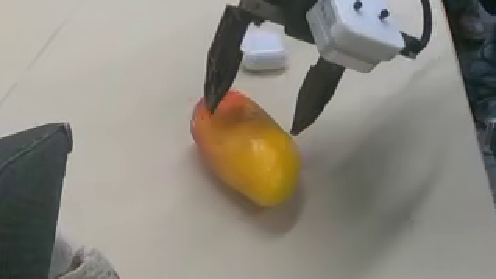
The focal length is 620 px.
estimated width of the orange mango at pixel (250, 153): 54 millimeters.
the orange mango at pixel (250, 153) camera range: 403 millimeters.
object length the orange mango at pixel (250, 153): 92 millimeters.
